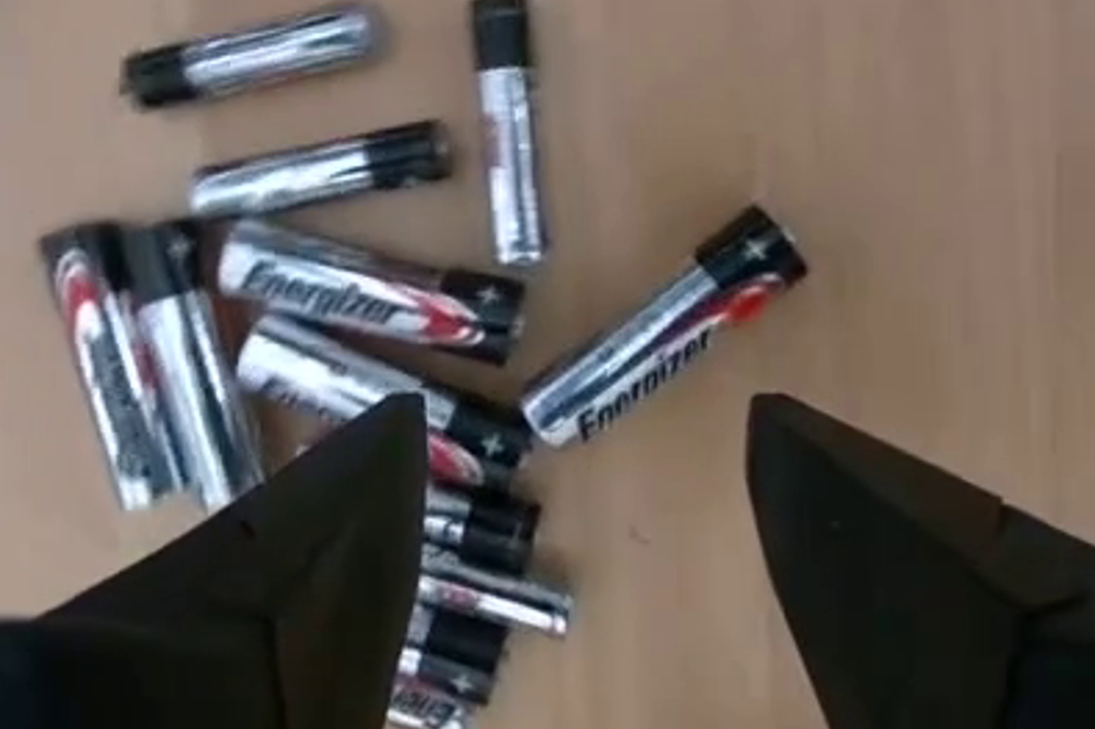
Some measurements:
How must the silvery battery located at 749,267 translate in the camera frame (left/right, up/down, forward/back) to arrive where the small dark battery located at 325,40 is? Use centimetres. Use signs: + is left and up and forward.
6.5, 3.6, 0.8
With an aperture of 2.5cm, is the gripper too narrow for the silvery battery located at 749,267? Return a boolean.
False
